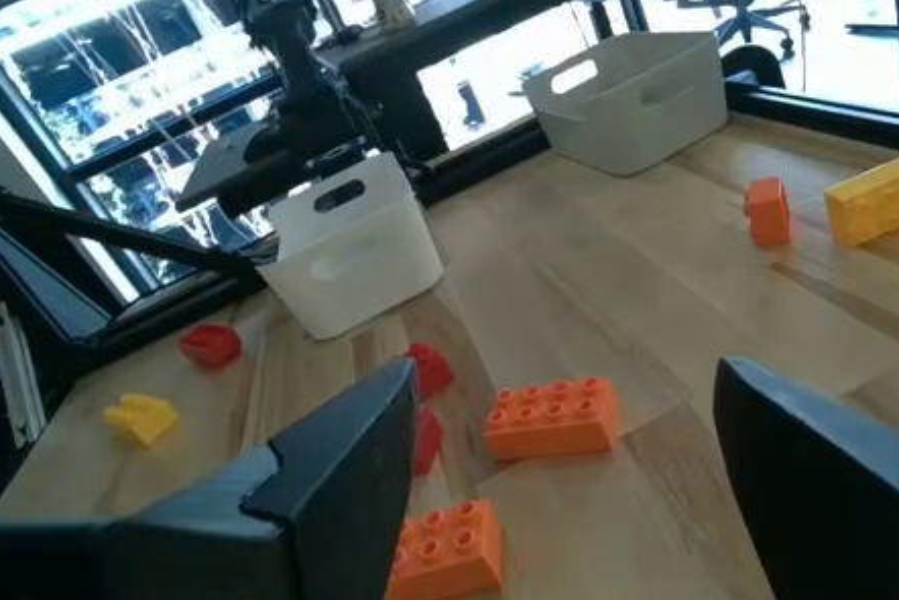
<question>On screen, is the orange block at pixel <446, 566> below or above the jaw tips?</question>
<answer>Below</answer>
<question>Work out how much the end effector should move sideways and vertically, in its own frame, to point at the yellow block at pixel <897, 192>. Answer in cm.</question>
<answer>20.7 centimeters right, then 3.1 centimeters down</answer>
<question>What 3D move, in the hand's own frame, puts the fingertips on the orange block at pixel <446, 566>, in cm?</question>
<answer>3.7 centimeters left, then 15.3 centimeters down, then 11.5 centimeters forward</answer>
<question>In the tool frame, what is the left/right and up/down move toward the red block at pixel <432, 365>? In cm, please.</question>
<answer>6.0 centimeters left, then 14.6 centimeters down</answer>
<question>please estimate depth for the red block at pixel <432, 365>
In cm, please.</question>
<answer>Approx. 41.9 centimeters</answer>
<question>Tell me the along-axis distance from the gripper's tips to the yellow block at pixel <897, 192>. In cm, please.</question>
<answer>Approx. 26.4 centimeters</answer>
